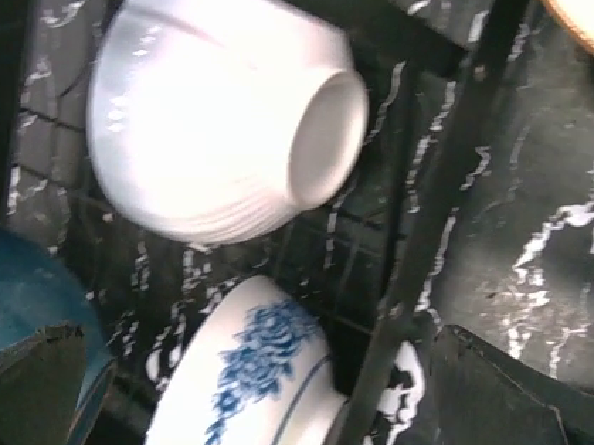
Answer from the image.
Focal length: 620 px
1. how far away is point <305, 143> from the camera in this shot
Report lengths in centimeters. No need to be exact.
22
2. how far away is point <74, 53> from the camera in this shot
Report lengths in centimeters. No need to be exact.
40
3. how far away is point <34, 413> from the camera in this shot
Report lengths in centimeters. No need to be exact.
11
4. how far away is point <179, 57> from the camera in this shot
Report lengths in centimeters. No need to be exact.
21
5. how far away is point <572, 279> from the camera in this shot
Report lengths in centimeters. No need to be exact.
26
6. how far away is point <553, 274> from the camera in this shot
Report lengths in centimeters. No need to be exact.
27
